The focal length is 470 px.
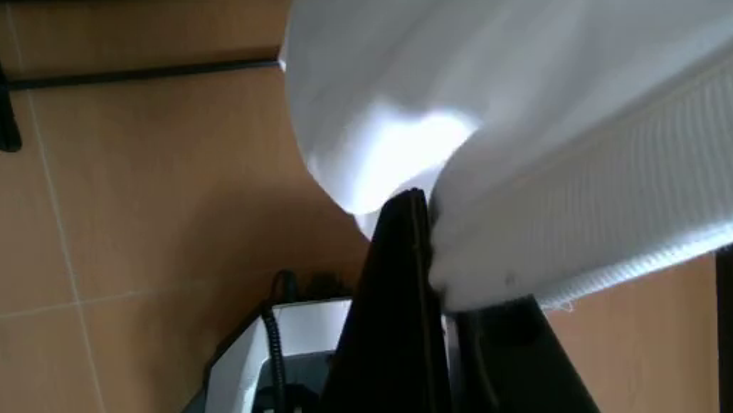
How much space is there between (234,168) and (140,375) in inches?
19.91

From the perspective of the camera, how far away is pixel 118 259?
104.0 cm

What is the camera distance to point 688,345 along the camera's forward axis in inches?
50.06

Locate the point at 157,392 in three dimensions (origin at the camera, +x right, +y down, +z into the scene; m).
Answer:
(-0.470, 0.420, 1.063)

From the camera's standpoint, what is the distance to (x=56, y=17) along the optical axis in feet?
3.289

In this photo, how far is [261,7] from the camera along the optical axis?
1059 millimetres

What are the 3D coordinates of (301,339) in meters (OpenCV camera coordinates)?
(-0.115, 0.239, 0.837)

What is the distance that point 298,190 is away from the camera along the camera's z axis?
1.087 meters

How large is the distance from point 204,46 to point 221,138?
200mm

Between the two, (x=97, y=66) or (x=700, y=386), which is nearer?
(x=97, y=66)

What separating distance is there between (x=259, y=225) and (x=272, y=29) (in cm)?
43.8

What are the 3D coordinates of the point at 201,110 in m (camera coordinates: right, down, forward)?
(-0.357, -0.209, 1.051)

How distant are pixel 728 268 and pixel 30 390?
69.62 inches

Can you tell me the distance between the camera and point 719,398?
1.298m

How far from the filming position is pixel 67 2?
1004 millimetres

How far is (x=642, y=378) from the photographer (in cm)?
125.0

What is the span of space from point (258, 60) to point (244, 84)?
0.062m

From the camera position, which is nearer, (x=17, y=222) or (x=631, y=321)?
(x=17, y=222)

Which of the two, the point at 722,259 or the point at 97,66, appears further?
the point at 722,259

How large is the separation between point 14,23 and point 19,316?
598 millimetres

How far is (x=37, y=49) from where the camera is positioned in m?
1.002
